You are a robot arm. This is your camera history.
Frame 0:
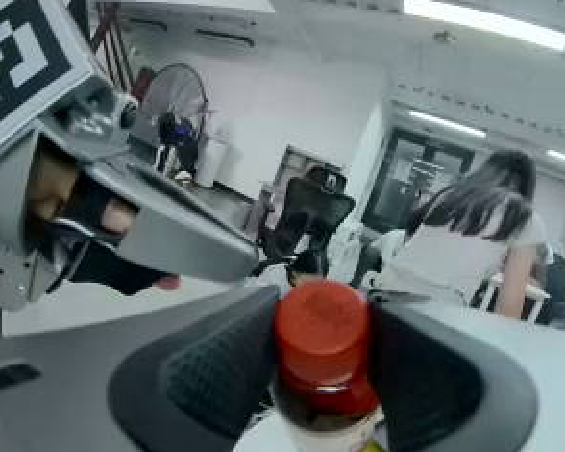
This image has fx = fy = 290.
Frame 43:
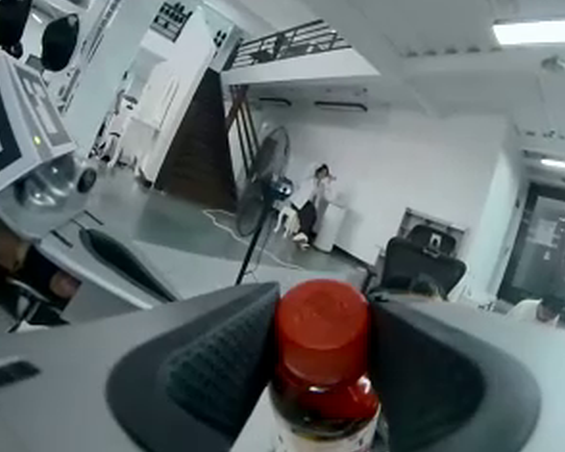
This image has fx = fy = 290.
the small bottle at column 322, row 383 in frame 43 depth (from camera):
0.10 metres
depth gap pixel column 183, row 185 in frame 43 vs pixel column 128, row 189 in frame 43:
1.09 metres
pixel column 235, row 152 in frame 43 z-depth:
5.76 metres
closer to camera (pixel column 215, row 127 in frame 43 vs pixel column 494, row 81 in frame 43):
pixel column 494, row 81 in frame 43
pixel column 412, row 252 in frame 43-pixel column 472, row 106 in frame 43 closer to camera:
pixel column 412, row 252 in frame 43
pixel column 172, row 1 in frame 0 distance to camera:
3.36 metres
